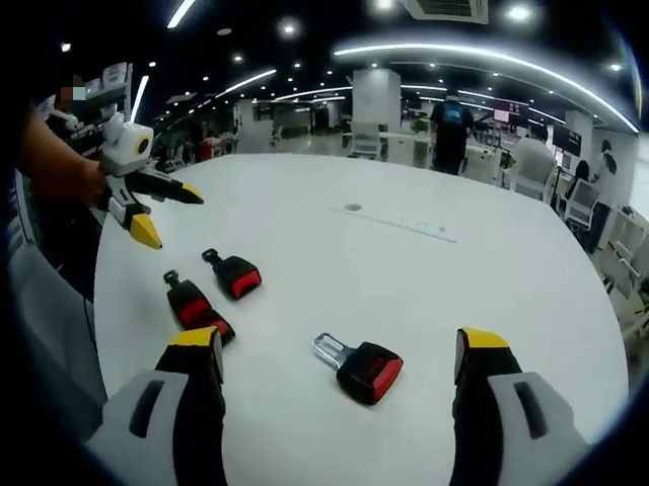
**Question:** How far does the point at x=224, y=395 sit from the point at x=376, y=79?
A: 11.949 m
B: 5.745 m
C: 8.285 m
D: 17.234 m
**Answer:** B

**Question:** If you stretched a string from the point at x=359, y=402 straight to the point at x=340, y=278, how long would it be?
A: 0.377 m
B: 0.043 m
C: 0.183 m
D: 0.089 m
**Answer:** C

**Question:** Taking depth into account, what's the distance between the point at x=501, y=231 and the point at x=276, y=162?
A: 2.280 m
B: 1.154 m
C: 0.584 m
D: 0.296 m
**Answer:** B

